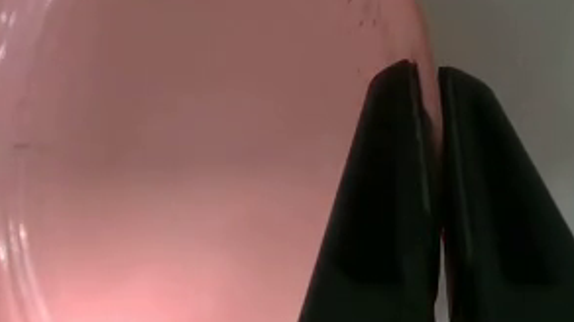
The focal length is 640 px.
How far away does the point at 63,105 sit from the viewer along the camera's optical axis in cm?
19.4

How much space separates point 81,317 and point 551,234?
14.1 cm

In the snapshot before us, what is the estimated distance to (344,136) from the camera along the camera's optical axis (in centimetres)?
14.7

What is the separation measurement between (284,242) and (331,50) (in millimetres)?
48

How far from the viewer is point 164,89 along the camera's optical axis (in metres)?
0.178

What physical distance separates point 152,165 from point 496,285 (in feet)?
0.393

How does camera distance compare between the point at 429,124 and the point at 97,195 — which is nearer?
the point at 429,124

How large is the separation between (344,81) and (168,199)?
0.063 metres

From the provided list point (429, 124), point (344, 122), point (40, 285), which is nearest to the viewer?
point (429, 124)

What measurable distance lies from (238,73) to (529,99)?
81 millimetres

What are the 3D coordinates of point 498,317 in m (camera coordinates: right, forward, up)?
(0.026, 0.076, -0.019)

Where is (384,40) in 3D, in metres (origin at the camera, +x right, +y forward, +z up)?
(0.020, 0.132, 0.025)

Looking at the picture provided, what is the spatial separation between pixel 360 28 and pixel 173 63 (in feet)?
0.193

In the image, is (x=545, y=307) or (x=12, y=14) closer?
(x=545, y=307)

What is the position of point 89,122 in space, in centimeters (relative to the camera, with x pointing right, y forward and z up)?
(-5.5, 19.1, 1.1)

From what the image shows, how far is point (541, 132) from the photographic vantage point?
0.551 ft

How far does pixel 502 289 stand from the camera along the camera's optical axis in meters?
0.081

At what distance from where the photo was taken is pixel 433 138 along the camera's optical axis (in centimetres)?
10.8

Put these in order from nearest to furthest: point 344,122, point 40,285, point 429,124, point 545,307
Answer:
point 545,307 < point 429,124 < point 344,122 < point 40,285

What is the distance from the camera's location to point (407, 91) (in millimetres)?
111

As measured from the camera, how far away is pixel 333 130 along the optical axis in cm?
14.9

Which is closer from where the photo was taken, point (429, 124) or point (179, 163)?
point (429, 124)

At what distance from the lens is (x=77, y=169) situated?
7.61 inches
